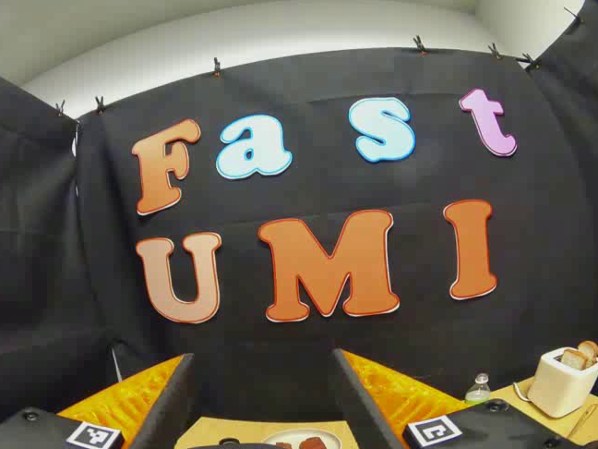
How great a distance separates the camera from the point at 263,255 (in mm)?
787

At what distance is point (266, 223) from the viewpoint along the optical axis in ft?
2.615

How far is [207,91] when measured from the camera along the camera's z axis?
3.064ft

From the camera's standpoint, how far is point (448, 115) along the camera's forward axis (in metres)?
0.775

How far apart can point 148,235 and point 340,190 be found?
62.0cm

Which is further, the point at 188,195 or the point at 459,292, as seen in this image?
the point at 188,195

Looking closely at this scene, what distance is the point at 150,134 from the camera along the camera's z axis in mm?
936

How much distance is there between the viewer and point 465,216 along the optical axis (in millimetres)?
722

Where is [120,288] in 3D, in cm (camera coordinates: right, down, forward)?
(-61.1, 25.4, 86.4)

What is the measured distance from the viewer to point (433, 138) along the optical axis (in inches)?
30.28

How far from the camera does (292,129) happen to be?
84.1 centimetres

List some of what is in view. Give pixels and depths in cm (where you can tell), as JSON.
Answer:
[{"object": "white toaster", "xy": [567, 380]}, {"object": "small bottle", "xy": [477, 389]}, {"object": "plate", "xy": [329, 441], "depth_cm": 54.7}]

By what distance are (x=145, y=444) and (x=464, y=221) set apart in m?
0.836

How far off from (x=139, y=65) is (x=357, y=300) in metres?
1.565

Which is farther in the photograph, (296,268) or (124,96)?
(124,96)

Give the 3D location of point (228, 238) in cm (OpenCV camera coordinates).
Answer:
(-19.8, 4.6, 81.2)

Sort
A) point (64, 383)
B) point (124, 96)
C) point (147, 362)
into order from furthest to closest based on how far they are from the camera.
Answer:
point (124, 96) → point (147, 362) → point (64, 383)

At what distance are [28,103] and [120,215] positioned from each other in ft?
2.121
